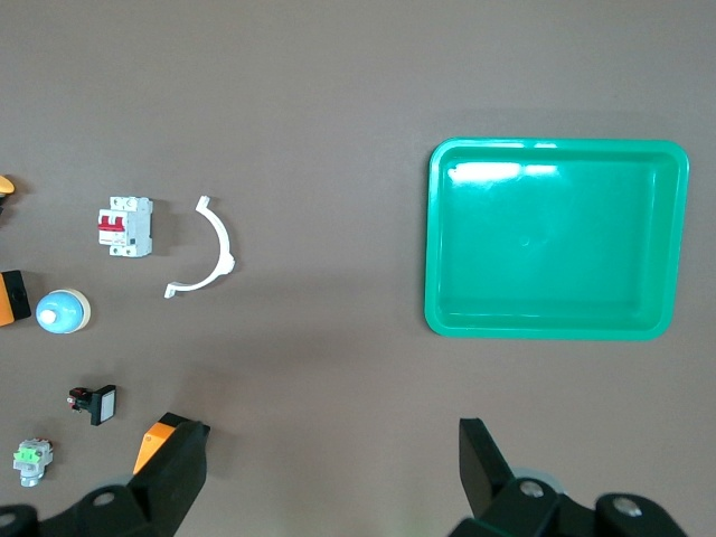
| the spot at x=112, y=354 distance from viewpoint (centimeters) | 63.5 |
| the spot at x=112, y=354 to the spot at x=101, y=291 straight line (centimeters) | 9.5 |
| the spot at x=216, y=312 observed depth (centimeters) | 62.2 |
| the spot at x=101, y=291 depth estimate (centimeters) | 62.3 |
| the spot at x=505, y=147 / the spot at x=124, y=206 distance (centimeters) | 49.8 |
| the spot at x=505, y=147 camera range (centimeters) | 55.4 |
